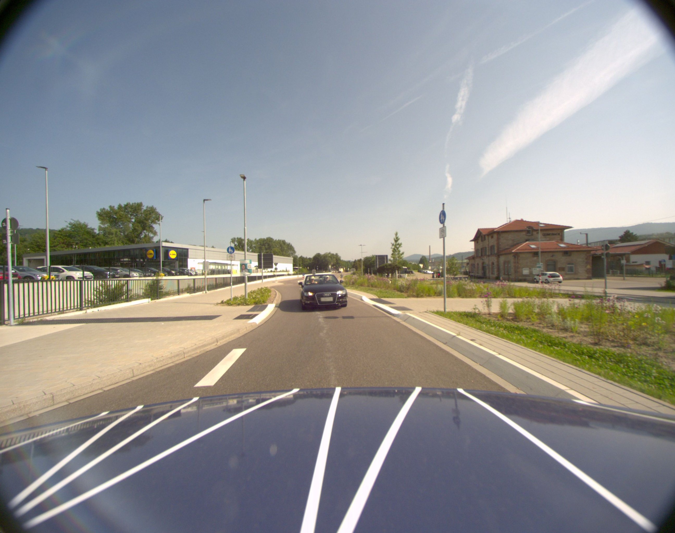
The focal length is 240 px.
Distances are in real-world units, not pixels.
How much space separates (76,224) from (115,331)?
99.5m

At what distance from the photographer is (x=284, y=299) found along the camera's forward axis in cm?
1428

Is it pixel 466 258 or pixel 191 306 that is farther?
pixel 466 258

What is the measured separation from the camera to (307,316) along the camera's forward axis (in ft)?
27.5

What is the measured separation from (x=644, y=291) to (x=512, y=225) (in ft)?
88.8

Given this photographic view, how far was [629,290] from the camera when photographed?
19.3 m

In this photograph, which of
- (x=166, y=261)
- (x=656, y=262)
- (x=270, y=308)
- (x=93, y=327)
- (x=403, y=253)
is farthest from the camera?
(x=656, y=262)

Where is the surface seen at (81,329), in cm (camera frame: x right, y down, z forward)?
(-748, 174, 689)

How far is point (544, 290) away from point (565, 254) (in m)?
30.1

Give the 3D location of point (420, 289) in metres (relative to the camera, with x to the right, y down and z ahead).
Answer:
(4.32, 1.08, 12.53)

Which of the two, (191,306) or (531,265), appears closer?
(191,306)

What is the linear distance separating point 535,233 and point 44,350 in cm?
5352

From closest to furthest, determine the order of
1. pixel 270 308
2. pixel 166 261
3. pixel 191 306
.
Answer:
1. pixel 270 308
2. pixel 191 306
3. pixel 166 261

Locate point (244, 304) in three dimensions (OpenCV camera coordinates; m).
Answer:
(-4.51, 1.68, 11.29)

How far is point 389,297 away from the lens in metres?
11.9

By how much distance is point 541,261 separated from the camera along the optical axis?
115 ft

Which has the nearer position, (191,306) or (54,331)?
(54,331)

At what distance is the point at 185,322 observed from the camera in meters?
7.71

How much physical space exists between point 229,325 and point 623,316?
499 inches

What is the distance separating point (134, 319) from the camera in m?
8.50

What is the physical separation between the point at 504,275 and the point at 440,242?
41.7 metres

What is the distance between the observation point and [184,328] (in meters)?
6.86

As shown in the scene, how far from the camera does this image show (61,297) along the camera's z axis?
16.9 metres
